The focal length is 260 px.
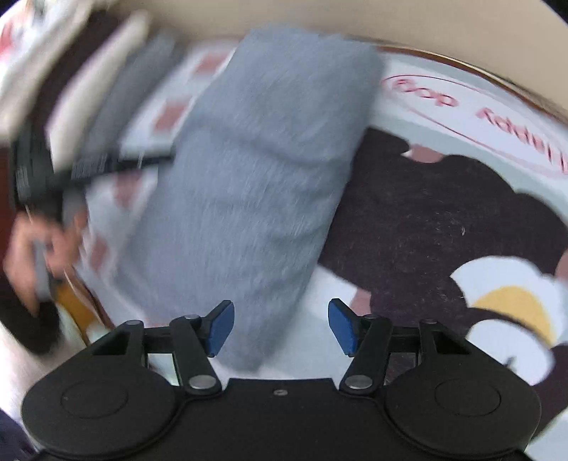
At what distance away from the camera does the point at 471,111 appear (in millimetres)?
210

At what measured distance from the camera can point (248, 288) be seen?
0.224 m

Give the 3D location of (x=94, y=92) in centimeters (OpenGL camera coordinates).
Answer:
(-33.2, 27.7, -32.8)

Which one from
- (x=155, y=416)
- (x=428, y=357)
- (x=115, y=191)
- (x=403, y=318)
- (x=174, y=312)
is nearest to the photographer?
(x=155, y=416)

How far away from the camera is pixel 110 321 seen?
304 millimetres

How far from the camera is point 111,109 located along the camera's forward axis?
1.199 ft

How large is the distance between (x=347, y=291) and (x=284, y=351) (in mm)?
78

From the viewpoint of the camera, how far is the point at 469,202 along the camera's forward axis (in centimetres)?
19.5

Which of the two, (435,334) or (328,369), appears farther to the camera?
(328,369)

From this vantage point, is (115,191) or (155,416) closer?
(155,416)

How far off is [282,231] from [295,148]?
6.9 cm

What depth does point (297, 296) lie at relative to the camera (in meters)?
0.227

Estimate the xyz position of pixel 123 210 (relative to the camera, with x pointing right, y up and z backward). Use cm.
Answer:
(-22.6, 5.1, -33.5)

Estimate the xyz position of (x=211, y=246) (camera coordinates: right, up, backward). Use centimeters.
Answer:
(-6.2, -0.1, -23.7)

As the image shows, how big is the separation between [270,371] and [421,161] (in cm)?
24.5

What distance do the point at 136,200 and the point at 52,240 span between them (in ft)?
0.498

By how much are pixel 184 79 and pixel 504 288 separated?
0.534 metres

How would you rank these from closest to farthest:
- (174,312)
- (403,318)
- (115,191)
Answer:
(403,318) → (174,312) → (115,191)

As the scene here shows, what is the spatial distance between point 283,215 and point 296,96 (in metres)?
0.105

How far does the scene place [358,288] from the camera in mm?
218

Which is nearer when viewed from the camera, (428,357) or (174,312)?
(428,357)

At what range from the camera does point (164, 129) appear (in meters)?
0.351

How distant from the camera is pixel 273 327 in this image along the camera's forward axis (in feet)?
0.734
